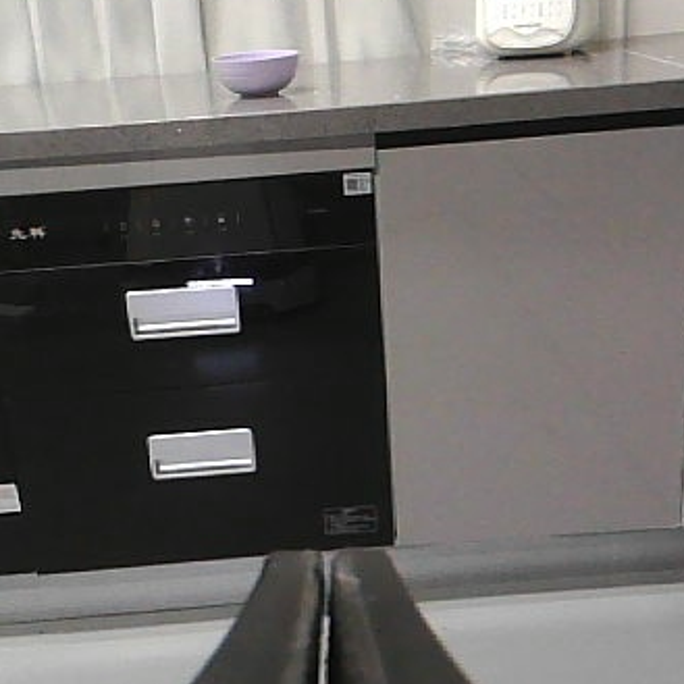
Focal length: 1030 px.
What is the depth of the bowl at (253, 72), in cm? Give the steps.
Real span ≈ 11.2 cm
Opposite edges: (217, 72), (294, 72)
Span in pixels = 294 - 217 = 77 px
Distance = focal length * real span / span in pixels = 1030 * 11.2 / 77 = 149.8 cm
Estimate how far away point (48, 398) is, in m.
1.557
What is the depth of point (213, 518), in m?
1.648
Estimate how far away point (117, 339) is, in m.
1.523
